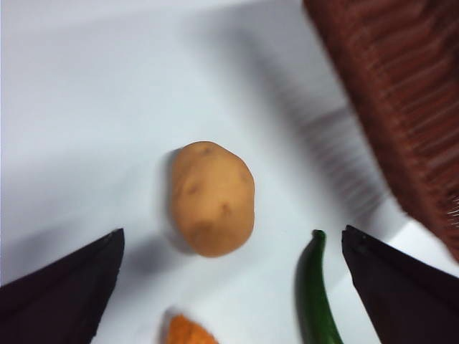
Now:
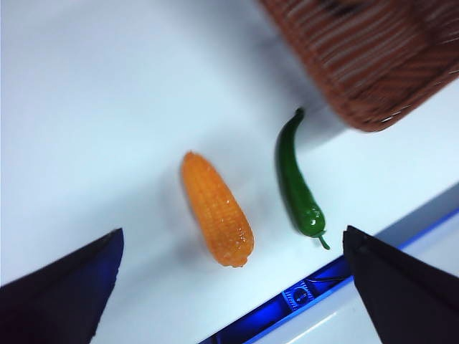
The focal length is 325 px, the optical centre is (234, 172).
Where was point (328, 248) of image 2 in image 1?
out of view
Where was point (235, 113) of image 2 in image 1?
hidden
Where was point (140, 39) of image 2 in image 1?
[84, 104]
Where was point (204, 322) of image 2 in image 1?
out of view
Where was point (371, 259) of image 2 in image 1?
on the gripper
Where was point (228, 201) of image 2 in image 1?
out of view
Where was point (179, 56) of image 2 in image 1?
[144, 137]
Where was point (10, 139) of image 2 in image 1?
out of view
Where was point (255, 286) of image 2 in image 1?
out of view
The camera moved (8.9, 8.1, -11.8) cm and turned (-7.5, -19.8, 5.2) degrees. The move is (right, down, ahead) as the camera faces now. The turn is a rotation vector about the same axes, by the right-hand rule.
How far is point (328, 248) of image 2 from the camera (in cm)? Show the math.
Match in image 1: out of view, so can't triangulate
Depth by eye: about 36.8 cm
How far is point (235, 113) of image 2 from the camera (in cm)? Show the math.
Match in image 1: hidden, so can't triangulate
Depth by eye: about 40.0 cm
